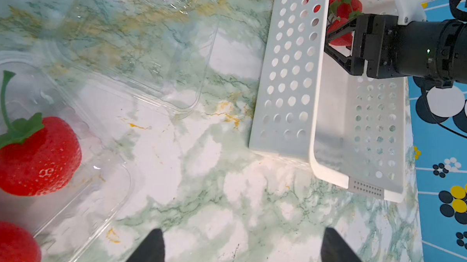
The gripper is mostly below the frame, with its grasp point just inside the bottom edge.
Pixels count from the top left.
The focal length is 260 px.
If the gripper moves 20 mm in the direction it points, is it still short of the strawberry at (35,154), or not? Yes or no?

yes

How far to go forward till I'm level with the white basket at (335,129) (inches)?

10.2 in

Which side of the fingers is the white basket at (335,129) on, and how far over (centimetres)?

right by 14.4 cm

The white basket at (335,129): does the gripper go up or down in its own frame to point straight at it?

down

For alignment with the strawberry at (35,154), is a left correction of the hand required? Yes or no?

yes

